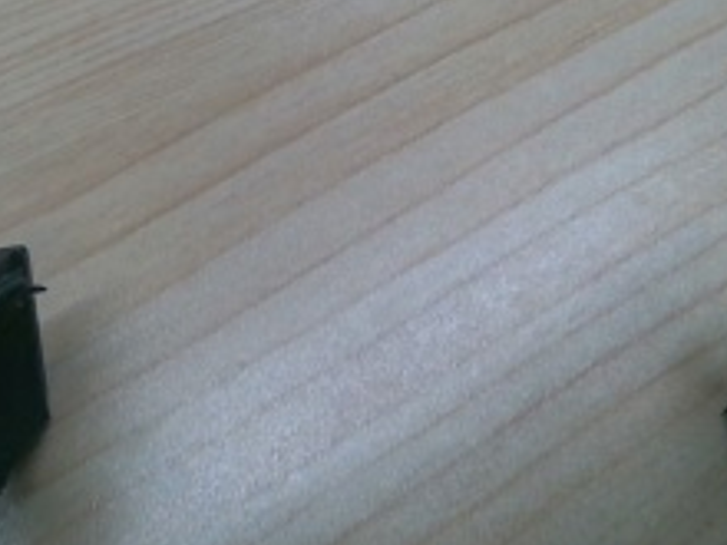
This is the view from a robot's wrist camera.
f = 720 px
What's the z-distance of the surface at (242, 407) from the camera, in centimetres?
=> 9.6cm
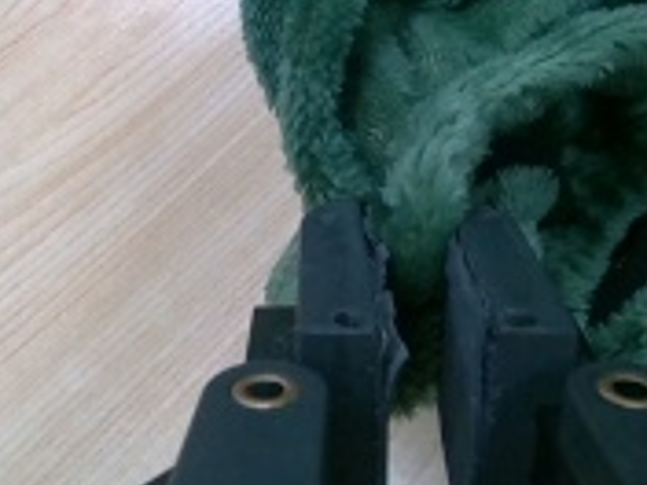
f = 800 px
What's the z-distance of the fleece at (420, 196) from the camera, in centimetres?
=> 9.2cm
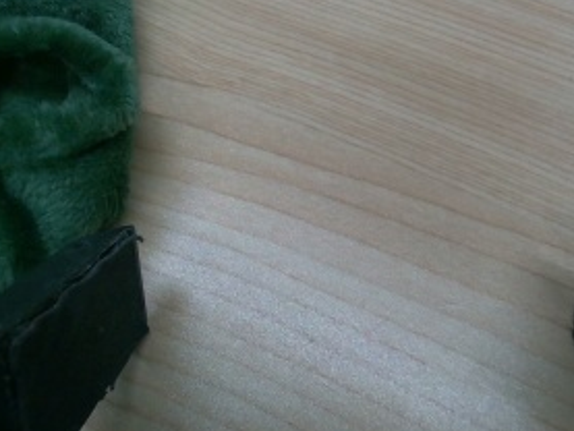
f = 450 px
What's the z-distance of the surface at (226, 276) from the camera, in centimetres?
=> 10.2cm
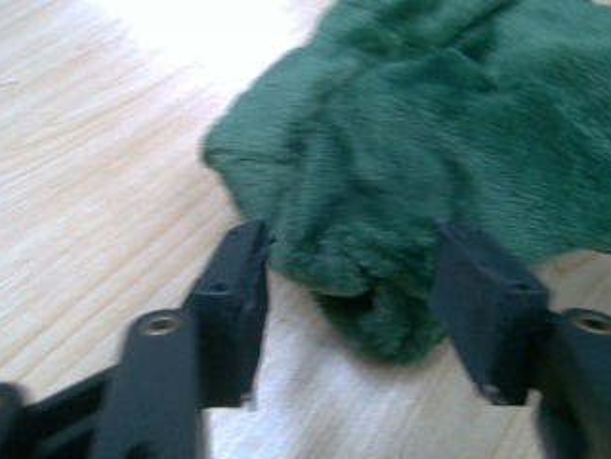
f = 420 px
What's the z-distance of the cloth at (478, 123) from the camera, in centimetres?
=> 10.5cm
